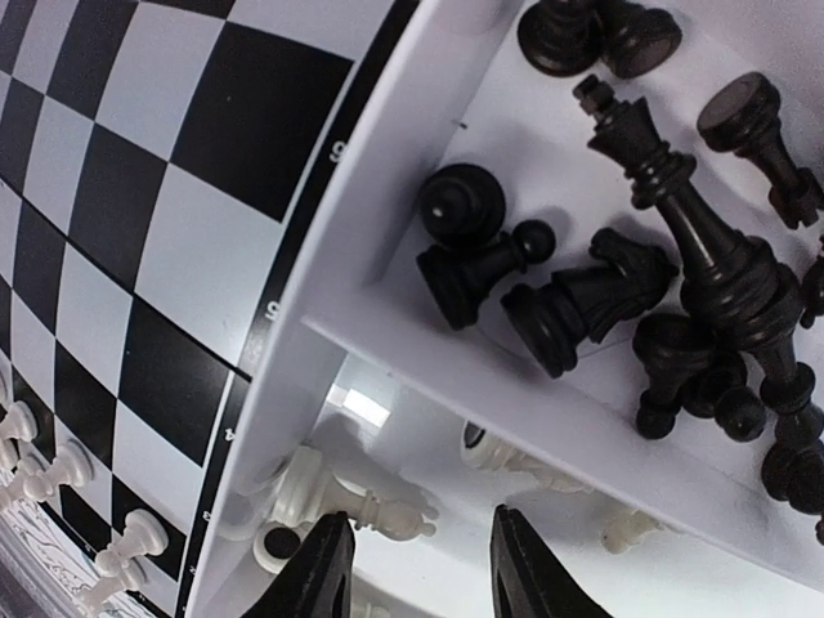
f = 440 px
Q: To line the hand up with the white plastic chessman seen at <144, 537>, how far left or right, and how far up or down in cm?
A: left by 8.1 and down by 1.8
